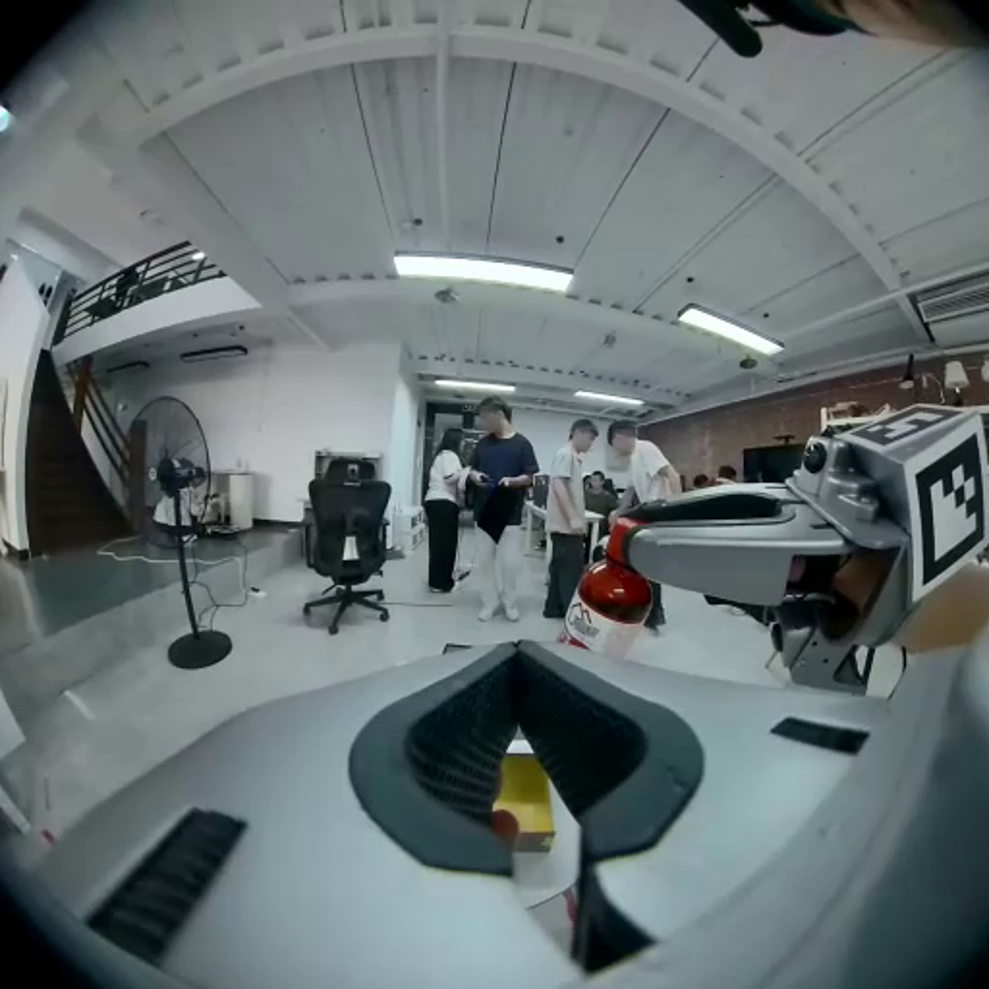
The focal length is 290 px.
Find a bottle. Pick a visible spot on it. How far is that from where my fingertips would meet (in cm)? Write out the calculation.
Where the fingertips would meet: at (544, 626), depth ≈ 11.0 cm
Bottle: at (611, 605), depth ≈ 15.4 cm
Forward = object depth - fingertip depth = 15.4 - 11.0 = 4.4 cm
Right of the fingertips ≈ 4.1 cm
Down from the fingertips ≈ 1.0 cm
Total distance = √(forward² + right² + down²) = √(4.4² + 4.1² + 1.0²) = 6.1 cm
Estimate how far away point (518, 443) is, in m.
2.067
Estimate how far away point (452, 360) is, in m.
4.265
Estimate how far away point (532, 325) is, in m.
3.117
